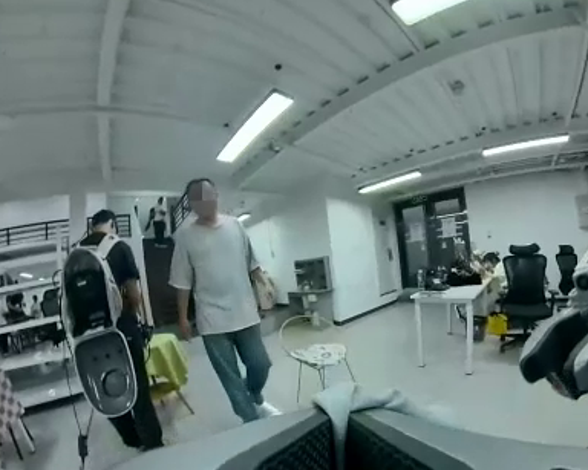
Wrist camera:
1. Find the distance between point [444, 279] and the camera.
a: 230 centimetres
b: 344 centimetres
a
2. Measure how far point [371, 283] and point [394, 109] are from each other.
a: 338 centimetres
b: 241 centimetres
a
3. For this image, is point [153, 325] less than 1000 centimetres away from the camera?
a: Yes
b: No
a
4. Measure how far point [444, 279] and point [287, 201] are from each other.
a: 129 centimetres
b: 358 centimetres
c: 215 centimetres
b
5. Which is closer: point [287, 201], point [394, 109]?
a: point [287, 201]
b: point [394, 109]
b
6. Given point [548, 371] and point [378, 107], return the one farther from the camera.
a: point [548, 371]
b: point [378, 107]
b
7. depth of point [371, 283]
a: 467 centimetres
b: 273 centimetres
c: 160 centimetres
a
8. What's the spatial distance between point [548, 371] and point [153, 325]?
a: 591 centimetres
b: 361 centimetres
a
